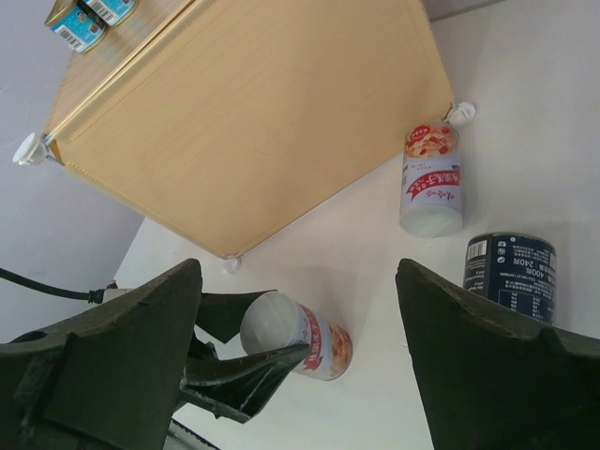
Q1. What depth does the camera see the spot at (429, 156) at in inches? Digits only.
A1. 16.0

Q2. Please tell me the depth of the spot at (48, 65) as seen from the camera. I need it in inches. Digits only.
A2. 28.6

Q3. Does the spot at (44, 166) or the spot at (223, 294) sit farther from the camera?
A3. spot at (44, 166)

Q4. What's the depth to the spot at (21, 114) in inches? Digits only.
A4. 27.4

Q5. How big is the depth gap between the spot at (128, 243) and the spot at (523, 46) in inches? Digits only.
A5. 15.2

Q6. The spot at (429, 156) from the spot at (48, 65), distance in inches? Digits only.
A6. 30.1

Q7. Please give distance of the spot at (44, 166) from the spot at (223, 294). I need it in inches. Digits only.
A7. 23.7

